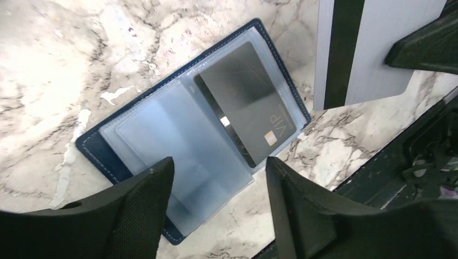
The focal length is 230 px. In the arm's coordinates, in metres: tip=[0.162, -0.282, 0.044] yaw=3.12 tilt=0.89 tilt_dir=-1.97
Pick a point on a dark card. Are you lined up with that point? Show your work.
Dark card: pixel (234, 83)
Where the gripper would land if it went straight down: (206, 155)
Error right in the image ≈ 0.022 m
Error up in the image ≈ 0.053 m
Image right, in the arm's axes = (cos(yaw), sin(yaw)) = (cos(3.12), sin(3.12)) = (-1.000, 0.022)
Image up, in the arm's axes = (-sin(yaw), cos(yaw)) = (-0.022, -1.000)
Move = error right × image right + error up × image up = 0.022 × (-1.000, 0.022) + 0.053 × (-0.022, -1.000) = (-0.023, -0.053) m
Target = tip + move = (0.162, -0.282) + (-0.023, -0.053) = (0.139, -0.335) m
Length of the move = √((-0.023)² + (-0.053)²) = 0.058 m
Lined up (within 0.02 m)? 0.058 ≥ 0.02, so no
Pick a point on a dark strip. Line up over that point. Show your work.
Dark strip: pixel (347, 13)
Where the gripper would land if it went straight down: (206, 155)
Error right in the image ≈ 0.034 m
Error up in the image ≈ 0.074 m
Image right, in the arm's axes = (cos(yaw), sin(yaw)) = (cos(3.12), sin(3.12)) = (-1.000, 0.022)
Image up, in the arm's axes = (-sin(yaw), cos(yaw)) = (-0.022, -1.000)
Move = error right × image right + error up × image up = 0.034 × (-1.000, 0.022) + 0.074 × (-0.022, -1.000) = (-0.036, -0.073) m
Target = tip + move = (0.162, -0.282) + (-0.036, -0.073) = (0.126, -0.355) m
Length of the move = √((-0.036)² + (-0.073)²) = 0.081 m
Lined up to begin with (within 0.02 m)? 0.081 ≥ 0.02, so no
